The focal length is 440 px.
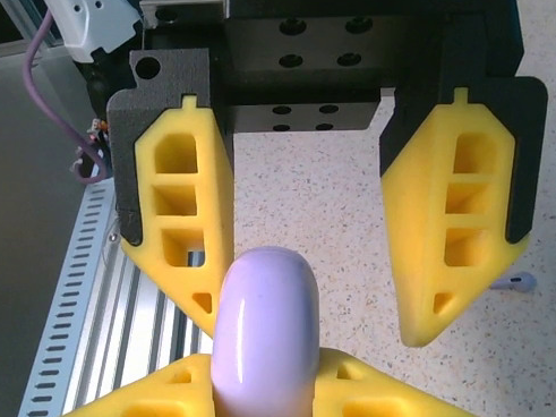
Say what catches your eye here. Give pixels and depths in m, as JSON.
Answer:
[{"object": "case", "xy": [262, 347], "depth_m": 0.075}]

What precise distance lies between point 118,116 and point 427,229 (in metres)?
0.080

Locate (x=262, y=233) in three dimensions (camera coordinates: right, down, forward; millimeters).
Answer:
(-16, 25, 432)

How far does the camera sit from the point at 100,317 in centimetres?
40.0

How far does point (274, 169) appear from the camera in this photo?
0.483m

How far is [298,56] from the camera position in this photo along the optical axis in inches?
4.88

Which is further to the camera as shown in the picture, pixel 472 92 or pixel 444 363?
pixel 444 363

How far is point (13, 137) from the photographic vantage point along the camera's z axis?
59.5 centimetres

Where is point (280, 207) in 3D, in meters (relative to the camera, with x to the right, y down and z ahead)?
(0.002, 0.000, 0.449)

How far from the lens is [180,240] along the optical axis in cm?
11.3

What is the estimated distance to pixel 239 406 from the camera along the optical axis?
7.3 centimetres

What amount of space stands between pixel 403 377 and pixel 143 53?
30.6cm

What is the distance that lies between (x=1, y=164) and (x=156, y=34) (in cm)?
54.7

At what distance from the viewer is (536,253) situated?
0.378 m

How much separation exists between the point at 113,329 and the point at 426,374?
0.266 m

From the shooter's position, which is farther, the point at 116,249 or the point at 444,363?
the point at 116,249

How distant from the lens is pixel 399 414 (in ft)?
0.229

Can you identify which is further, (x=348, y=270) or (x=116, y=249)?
(x=116, y=249)
